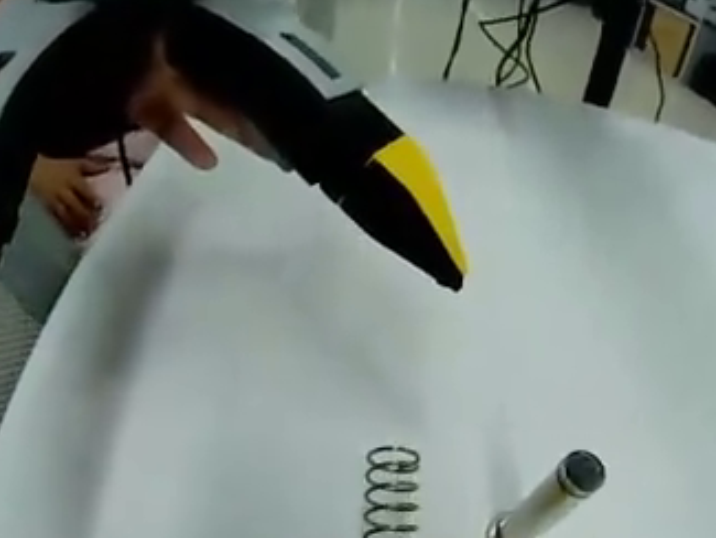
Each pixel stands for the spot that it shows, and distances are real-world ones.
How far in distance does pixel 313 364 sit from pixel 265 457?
4.3 cm

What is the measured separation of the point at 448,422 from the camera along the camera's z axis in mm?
161

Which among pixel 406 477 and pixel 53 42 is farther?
pixel 406 477

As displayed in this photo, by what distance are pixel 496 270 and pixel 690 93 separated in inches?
199.15

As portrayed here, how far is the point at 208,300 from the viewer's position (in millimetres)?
203

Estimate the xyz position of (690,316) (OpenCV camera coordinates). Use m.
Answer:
(0.183, 0.018, 0.209)

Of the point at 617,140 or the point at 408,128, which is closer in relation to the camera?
the point at 408,128

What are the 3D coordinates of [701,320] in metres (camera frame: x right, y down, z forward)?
(0.190, 0.020, 0.207)

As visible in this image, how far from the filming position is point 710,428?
15.7cm

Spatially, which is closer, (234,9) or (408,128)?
(234,9)

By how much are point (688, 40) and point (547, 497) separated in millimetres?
5213

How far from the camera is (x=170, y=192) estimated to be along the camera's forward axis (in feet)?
0.89

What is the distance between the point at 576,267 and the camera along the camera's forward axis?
0.755 feet

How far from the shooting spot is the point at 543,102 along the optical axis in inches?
16.46

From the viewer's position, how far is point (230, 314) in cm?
19.8

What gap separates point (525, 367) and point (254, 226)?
153 millimetres

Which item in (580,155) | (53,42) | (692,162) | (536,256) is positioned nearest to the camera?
(53,42)

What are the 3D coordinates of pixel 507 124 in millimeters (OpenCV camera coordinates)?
(122, -124, 363)

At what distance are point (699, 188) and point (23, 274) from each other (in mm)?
495

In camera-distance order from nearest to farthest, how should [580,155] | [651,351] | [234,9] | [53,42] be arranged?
[53,42]
[234,9]
[651,351]
[580,155]

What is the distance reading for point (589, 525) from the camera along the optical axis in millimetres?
129

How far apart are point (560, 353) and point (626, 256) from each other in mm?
99

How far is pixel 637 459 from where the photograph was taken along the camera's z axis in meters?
0.15
